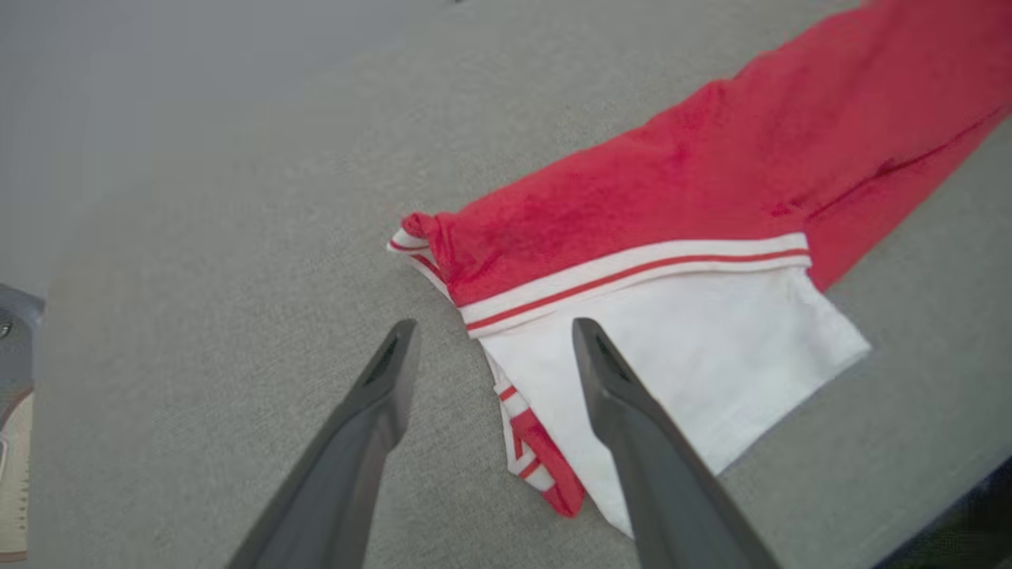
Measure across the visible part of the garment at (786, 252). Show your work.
True size ≈ 15.3 cm
Edges: (684, 100), (857, 357)
Size in pixels = √((857 − 684)² + (357 − 100)²) = 310 px
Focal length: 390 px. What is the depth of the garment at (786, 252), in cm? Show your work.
Distance from the camera = focal length × true size ÷ size in pixels = 390 × 15.3 ÷ 310 = 19.2 cm
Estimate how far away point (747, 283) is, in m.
0.184
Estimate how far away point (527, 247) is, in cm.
18.9
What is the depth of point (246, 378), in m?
0.195
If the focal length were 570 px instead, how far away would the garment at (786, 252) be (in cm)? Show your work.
Distance from the camera = focal length × true size ÷ size in pixels = 570 × 15.3 ÷ 310 = 28.1 cm
